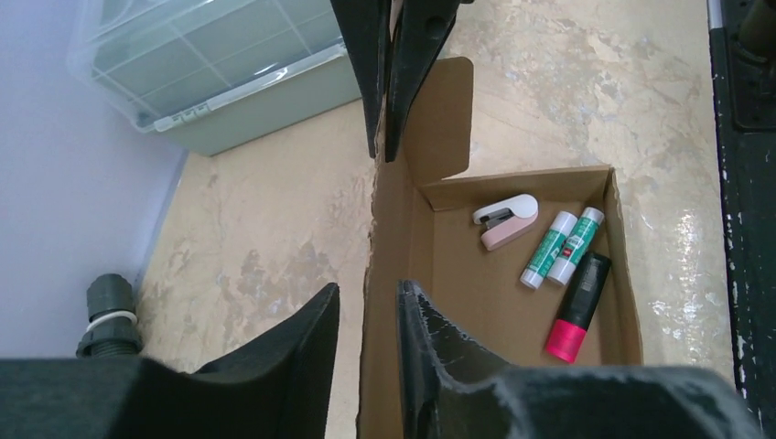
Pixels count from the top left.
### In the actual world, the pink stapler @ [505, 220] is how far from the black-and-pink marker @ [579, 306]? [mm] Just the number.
107

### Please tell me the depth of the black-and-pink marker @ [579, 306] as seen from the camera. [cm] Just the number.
35.8

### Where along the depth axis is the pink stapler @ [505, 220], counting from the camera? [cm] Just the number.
40.3

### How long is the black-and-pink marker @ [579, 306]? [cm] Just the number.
10.4

